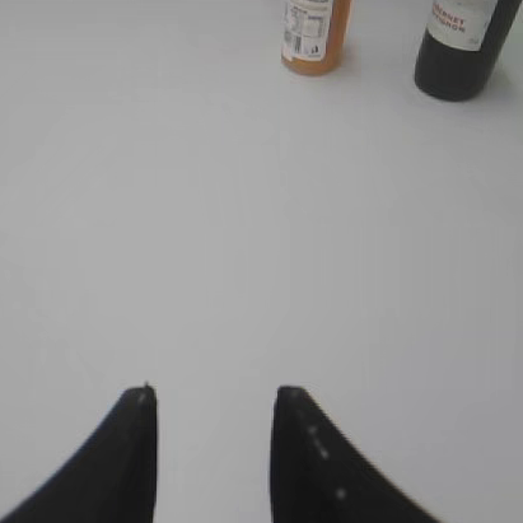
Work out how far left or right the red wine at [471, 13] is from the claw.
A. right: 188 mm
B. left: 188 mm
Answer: A.
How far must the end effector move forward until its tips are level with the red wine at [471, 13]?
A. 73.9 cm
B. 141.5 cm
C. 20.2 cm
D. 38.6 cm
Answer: D.
